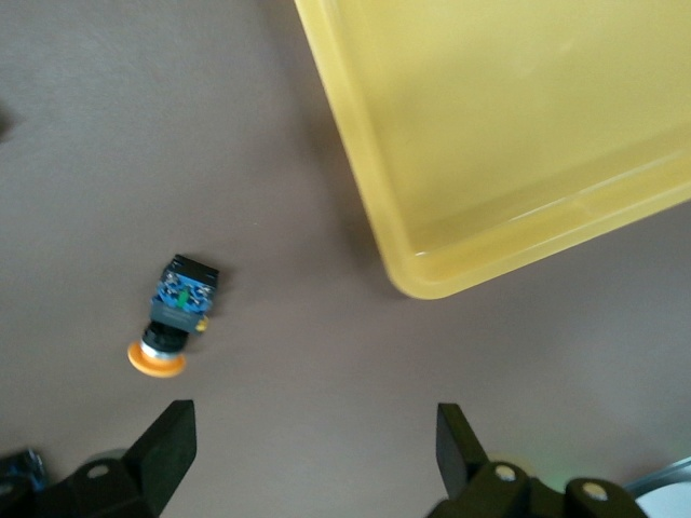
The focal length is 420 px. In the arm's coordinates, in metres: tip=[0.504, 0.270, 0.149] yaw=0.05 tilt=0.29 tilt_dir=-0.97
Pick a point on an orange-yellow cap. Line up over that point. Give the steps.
Orange-yellow cap: pixel (159, 367)
Where the gripper would land: (299, 269)
Gap right in the picture ≈ -0.098 m
Gap up in the picture ≈ -0.050 m
Picture right, in the arm's axes = (cos(yaw), sin(yaw)) = (cos(0.05), sin(0.05)) = (0.999, 0.050)
Picture up, in the arm's axes = (-sin(yaw), cos(yaw)) = (-0.050, 0.999)
Move = gap right · picture right + gap up · picture up = -0.098 · (0.999, 0.050) + (-0.050) · (-0.050, 0.999) = (-0.095, -0.055) m
New position = tip + move = (0.504, 0.270) + (-0.095, -0.055) = (0.409, 0.215) m
Distance to move = √((-0.095)² + (-0.055)²) = 0.110 m
Lined up before the move (within 0.02 m)? 0.110 ≥ 0.02, so no
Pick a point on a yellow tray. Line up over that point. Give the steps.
Yellow tray: pixel (512, 130)
Where the gripper would land: (299, 269)
Gap right in the picture ≈ 0.155 m
Gap up in the picture ≈ 0.095 m
Picture right, in the arm's axes = (cos(yaw), sin(yaw)) = (cos(0.05), sin(0.05)) = (0.999, 0.050)
Picture up, in the arm's axes = (-sin(yaw), cos(yaw)) = (-0.050, 0.999)
Move = gap right · picture right + gap up · picture up = 0.155 · (0.999, 0.050) + 0.095 · (-0.050, 0.999) = (0.150, 0.103) m
New position = tip + move = (0.504, 0.270) + (0.150, 0.103) = (0.654, 0.373) m
Distance to move = √(0.150² + 0.103²) = 0.182 m
Lined up before the move (within 0.02 m)? 0.182 ≥ 0.02, so no
